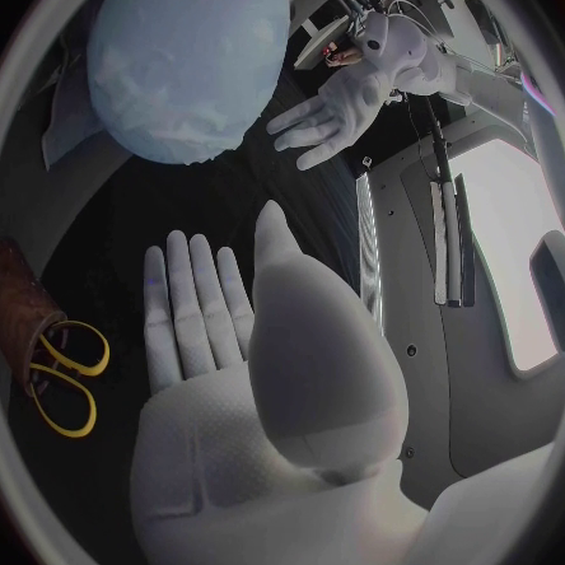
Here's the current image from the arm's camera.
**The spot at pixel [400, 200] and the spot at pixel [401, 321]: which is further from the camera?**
The spot at pixel [400, 200]

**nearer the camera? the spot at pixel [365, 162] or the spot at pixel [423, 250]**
The spot at pixel [423, 250]

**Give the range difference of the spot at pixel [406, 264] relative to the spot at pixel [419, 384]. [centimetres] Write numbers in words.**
Forty-five centimetres

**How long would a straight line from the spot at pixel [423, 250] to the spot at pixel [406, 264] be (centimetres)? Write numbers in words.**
Nineteen centimetres

